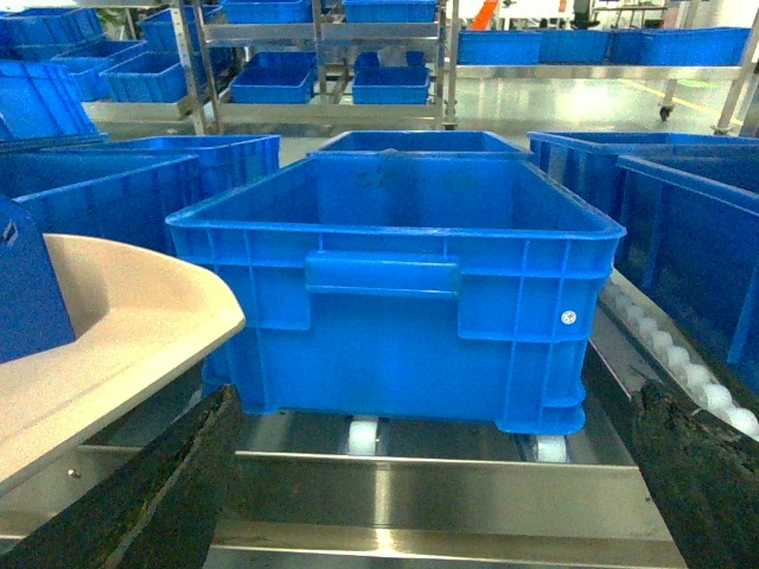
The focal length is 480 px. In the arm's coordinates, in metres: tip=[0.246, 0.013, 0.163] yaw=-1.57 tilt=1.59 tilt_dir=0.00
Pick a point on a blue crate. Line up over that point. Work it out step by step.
Blue crate: at (333, 291)
Going straight down, the gripper lands: below the image
Gap right in the image ≈ -0.046 m
Gap up in the image ≈ 0.195 m
Image right, in the arm's axes = (cos(yaw), sin(yaw)) = (cos(-1.57), sin(-1.57)) = (0.001, -1.000)
Image up, in the arm's axes = (-sin(yaw), cos(yaw)) = (1.000, 0.001)
Move = gap right × image right + gap up × image up = -0.046 × (0.001, -1.000) + 0.195 × (1.000, 0.001) = (0.195, 0.046) m
Target = tip + move = (0.246, 0.013) + (0.195, 0.046) = (0.441, 0.059) m
Distance to move = √(0.195² + 0.046²) = 0.200 m
Already lined up (within 0.02 m)? 0.200 ≥ 0.02, so no
